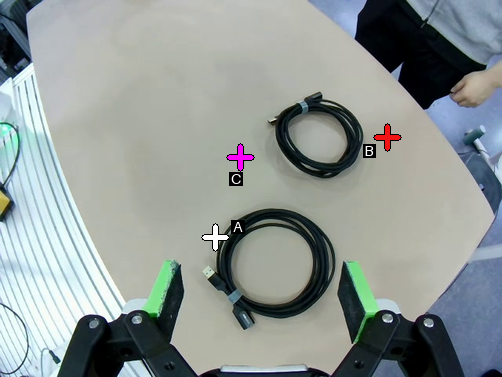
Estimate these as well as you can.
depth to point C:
419 mm.
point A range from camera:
386 mm.
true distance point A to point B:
322 mm.
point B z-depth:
436 mm.
